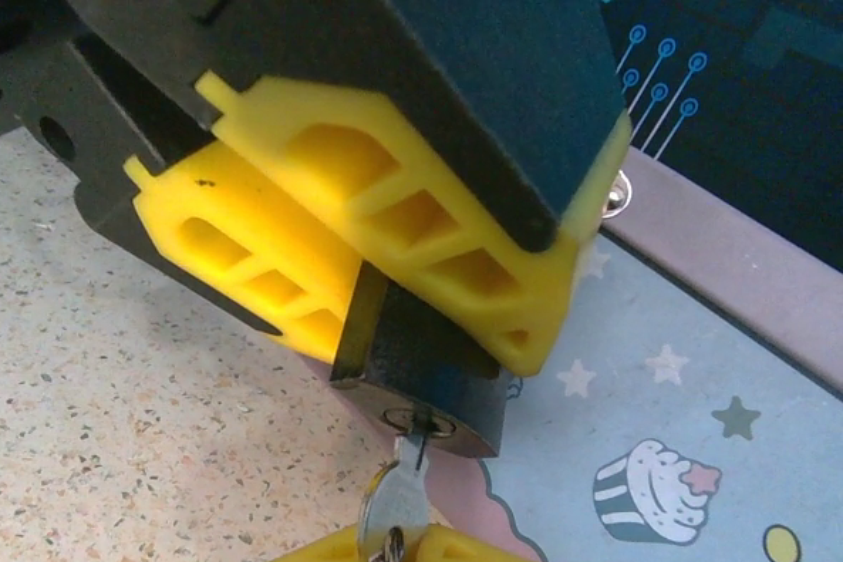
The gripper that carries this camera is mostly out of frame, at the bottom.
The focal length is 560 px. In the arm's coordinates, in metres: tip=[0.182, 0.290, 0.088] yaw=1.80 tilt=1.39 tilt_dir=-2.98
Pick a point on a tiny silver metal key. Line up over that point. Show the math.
Tiny silver metal key: at (398, 491)
Where the gripper would land: (398, 554)
Gap right in the image ~ -0.005 m
Gap up in the image ~ 0.001 m
Image right, in the arm's axes = (cos(yaw), sin(yaw)) = (cos(1.80), sin(1.80)) = (-0.227, 0.974)
Image up, in the arm's axes = (-sin(yaw), cos(yaw)) = (-0.974, -0.227)
Move = gap right * image right + gap up * image up = -0.005 * (-0.227, 0.974) + 0.001 * (-0.974, -0.227) = (0.000, -0.005) m
Target = tip + move = (0.182, 0.290) + (0.000, -0.005) = (0.182, 0.285) m
Length of the move = sqrt(0.000**2 + (-0.005)**2) = 0.005 m
Already lined up (within 0.02 m)? 0.005 < 0.02, so yes
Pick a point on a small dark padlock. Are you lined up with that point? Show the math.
Small dark padlock: at (417, 376)
Where the gripper would land: (398, 554)
Gap right in the image ~ -0.008 m (as if seen from straight overhead; perspective puts the point's pixel right of the landing spot)
Gap up in the image ~ 0.007 m
Image right, in the arm's axes = (cos(yaw), sin(yaw)) = (cos(1.80), sin(1.80)) = (-0.227, 0.974)
Image up, in the arm's axes = (-sin(yaw), cos(yaw)) = (-0.974, -0.227)
Move = gap right * image right + gap up * image up = -0.008 * (-0.227, 0.974) + 0.007 * (-0.974, -0.227) = (-0.005, -0.009) m
Target = tip + move = (0.182, 0.290) + (-0.005, -0.009) = (0.177, 0.281) m
Length of the move = sqrt((-0.005)**2 + (-0.009)**2) = 0.010 m
Lined up (within 0.02 m)? 0.010 < 0.02, so yes
